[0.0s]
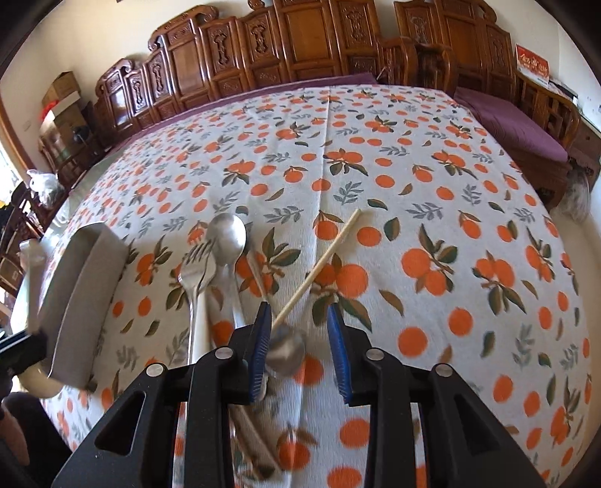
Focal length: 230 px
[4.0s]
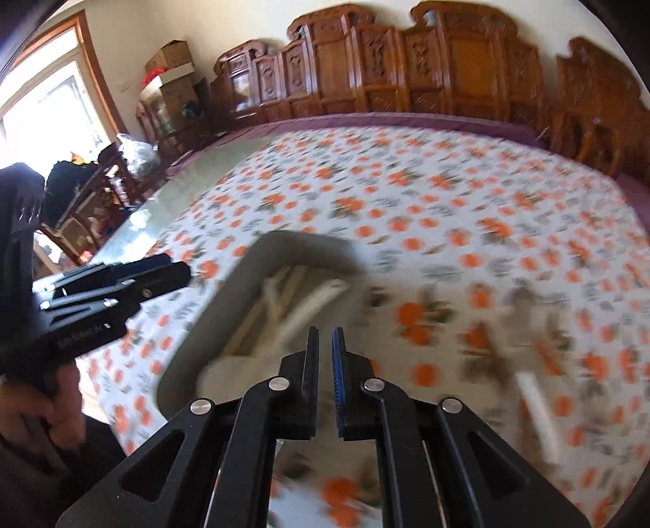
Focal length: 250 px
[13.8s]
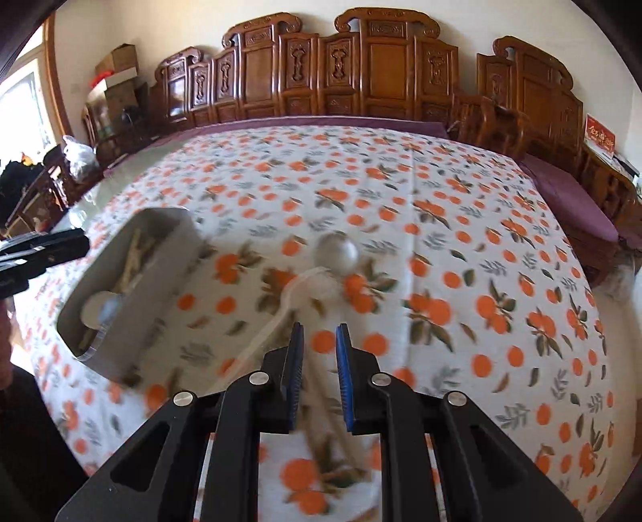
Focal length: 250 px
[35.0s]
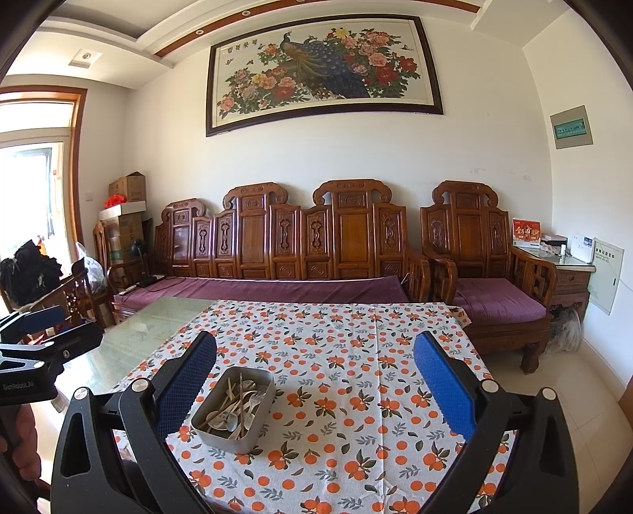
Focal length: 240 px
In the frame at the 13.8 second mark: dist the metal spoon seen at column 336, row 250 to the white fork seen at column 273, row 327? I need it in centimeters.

It comes to 10.1 cm.

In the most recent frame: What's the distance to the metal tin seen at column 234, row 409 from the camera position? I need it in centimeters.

43.3 cm.

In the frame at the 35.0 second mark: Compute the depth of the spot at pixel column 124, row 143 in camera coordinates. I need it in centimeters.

It's roughly 186.4 cm from the lens.

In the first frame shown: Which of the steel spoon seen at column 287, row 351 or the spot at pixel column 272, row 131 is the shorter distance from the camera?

Going with the steel spoon seen at column 287, row 351.

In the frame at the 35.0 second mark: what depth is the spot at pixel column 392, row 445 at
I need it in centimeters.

I'd estimate 34.7 cm.

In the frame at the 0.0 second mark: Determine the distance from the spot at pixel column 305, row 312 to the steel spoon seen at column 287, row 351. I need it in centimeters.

Close to 3.1 cm.

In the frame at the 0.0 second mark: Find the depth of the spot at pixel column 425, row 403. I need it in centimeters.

It's about 6.2 cm away.

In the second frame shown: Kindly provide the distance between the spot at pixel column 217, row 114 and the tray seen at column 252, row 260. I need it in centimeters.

About 195.3 cm, straight-line.

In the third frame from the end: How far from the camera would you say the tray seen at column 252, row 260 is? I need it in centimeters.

25.4 cm or so.

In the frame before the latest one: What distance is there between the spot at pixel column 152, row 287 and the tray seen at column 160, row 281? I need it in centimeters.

About 1.2 cm, straight-line.

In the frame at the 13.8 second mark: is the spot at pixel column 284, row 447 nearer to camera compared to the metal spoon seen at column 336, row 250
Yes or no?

Yes.

